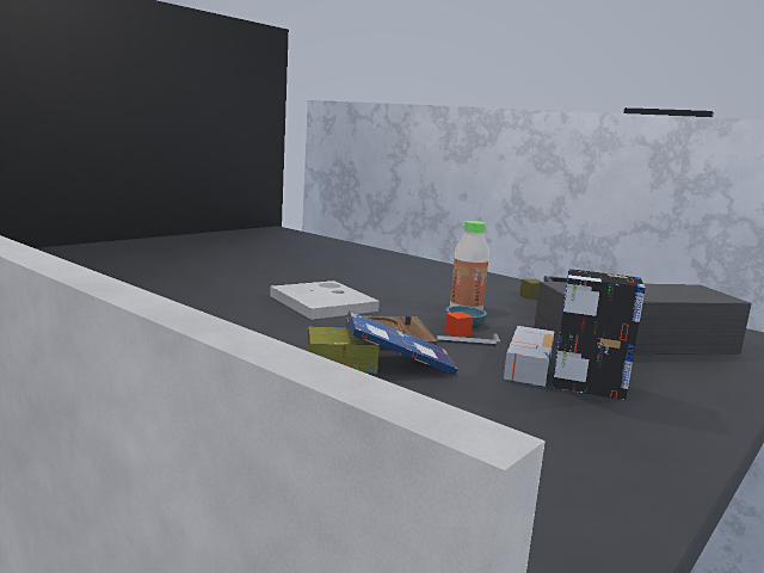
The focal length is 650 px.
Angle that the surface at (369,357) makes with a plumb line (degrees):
0 degrees
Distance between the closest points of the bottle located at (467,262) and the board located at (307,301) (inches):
4.4 inches
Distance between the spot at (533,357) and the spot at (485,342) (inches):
5.1 inches
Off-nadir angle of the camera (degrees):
76 degrees
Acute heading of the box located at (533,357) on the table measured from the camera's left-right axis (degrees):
72 degrees
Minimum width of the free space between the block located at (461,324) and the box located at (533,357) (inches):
2.7 inches
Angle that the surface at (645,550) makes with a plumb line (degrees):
90 degrees
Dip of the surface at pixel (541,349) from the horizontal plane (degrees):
0 degrees
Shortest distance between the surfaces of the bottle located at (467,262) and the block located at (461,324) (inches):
2.9 inches
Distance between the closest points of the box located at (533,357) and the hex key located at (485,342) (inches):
0.7 inches
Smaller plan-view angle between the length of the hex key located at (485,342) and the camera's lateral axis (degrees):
2 degrees
